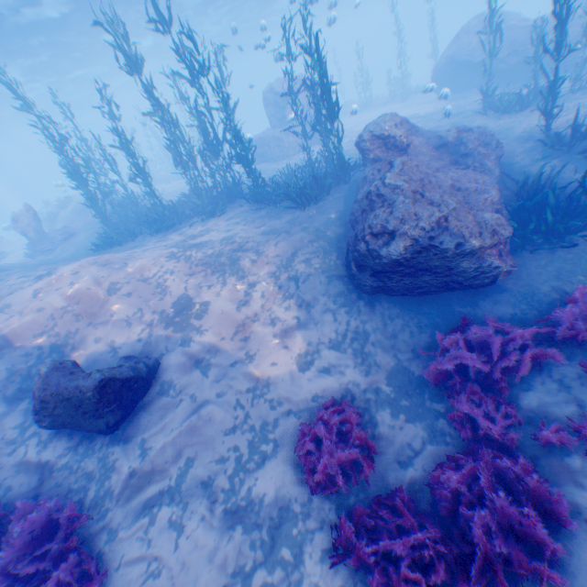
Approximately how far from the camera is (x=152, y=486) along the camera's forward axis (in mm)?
5145

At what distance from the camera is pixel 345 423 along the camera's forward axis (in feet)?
17.5

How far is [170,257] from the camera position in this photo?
29.6 feet

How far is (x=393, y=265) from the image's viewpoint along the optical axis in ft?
20.8

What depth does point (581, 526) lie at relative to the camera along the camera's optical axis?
143 inches

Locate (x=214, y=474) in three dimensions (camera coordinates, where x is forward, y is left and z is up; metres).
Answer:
(5.11, 1.38, -3.16)

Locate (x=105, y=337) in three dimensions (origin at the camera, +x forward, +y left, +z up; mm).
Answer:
(7324, 4681, -1110)

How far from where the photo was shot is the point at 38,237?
18188 millimetres

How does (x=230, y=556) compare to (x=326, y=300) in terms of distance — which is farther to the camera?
(x=326, y=300)

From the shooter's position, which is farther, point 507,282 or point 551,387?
point 507,282

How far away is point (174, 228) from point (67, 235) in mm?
9788

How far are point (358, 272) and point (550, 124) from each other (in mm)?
8968

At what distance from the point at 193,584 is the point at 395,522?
2.95 m

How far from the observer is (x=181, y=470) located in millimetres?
5242

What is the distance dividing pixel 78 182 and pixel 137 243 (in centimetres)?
413

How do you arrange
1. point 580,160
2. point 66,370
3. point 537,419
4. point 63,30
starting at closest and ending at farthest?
point 537,419 < point 66,370 < point 580,160 < point 63,30

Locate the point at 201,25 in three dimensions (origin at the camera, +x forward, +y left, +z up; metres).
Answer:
(31.75, 9.97, 29.02)

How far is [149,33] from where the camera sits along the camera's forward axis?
28.8 metres

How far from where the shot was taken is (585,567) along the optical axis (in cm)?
338

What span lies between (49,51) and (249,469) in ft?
121

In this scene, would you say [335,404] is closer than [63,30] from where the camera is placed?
Yes

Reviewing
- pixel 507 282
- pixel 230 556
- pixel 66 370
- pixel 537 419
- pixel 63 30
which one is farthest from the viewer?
pixel 63 30

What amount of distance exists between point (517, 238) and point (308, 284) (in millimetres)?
5229
